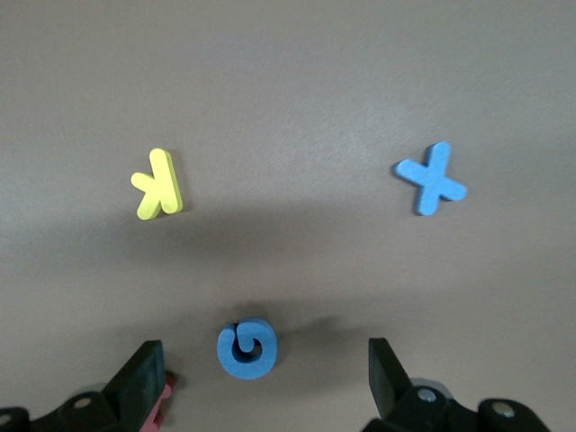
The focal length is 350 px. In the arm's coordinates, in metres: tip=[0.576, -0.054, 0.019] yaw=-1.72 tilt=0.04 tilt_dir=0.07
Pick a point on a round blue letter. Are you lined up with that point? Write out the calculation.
Round blue letter: pixel (246, 348)
Spot straight below the gripper: (269, 330)
Offset right in the picture ≈ -0.012 m
Offset up in the picture ≈ -0.010 m
Picture right, in the arm's axes = (cos(yaw), sin(yaw)) = (cos(-1.72), sin(-1.72)) = (-0.149, -0.989)
Picture up, in the arm's axes = (-sin(yaw), cos(yaw)) = (0.989, -0.149)
Move = offset right × picture right + offset up × picture up = -0.012 × (-0.149, -0.989) + (-0.010) × (0.989, -0.149) = (-0.008, 0.013) m
Goal = tip + move = (0.576, -0.054) + (-0.008, 0.013) = (0.568, -0.041) m
Distance to move = √((-0.008)² + 0.013²) = 0.015 m
Lined up (within 0.02 m)? 0.015 < 0.02, so yes
